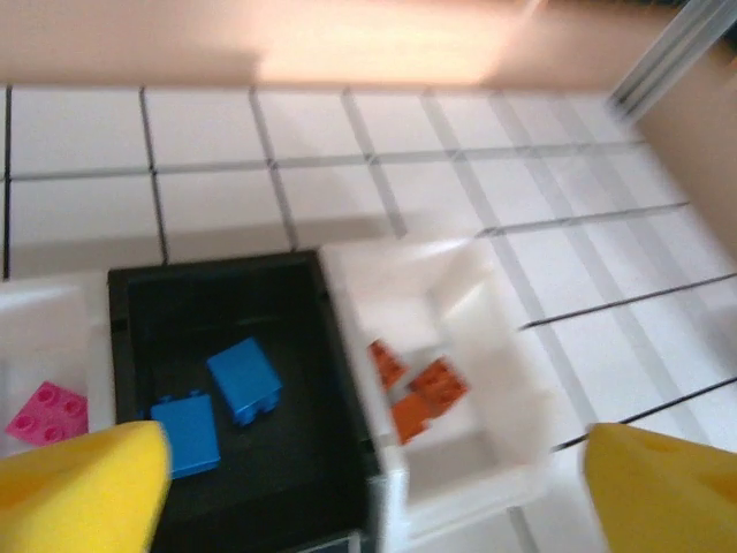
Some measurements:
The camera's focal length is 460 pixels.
### Which is farther out, the black tray seen at (174, 312) or the spot at (112, 69)?
the spot at (112, 69)

### i need the depth for the spot at (396, 262)
31 centimeters

### In this picture, how far from the camera is the spot at (343, 508)?
27 centimeters

### what depth is the spot at (92, 486) at
7 centimeters

### Straight-line distance, the spot at (33, 93) to the black tray seen at (174, 312)?
26 centimeters

